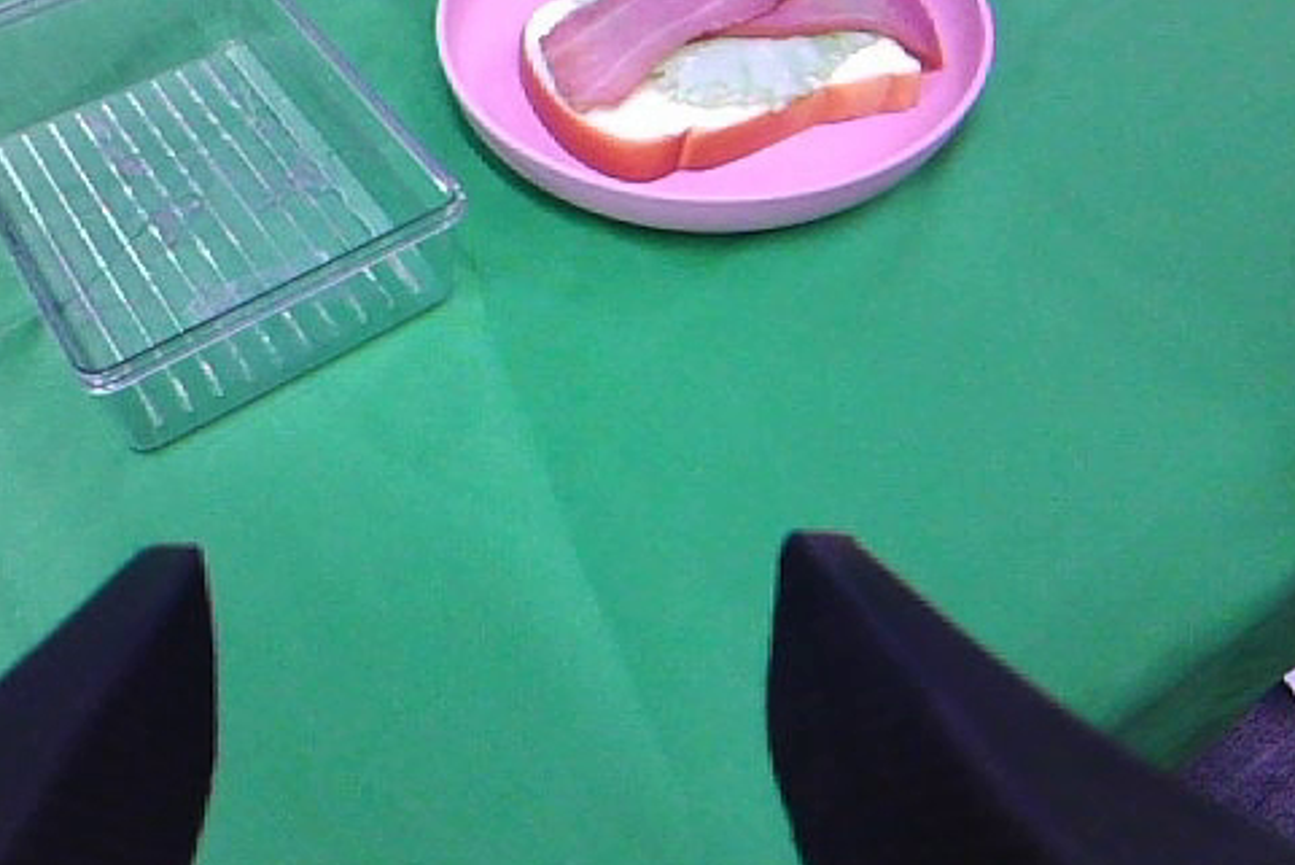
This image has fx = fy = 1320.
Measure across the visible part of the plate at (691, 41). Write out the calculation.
True span: about 21.0 cm
Edge pixels: (437, 41), (992, 41)
Span in pixels = 992 - 437 = 555 px
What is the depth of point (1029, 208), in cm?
48.1
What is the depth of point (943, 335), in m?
0.447
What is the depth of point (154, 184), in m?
0.510
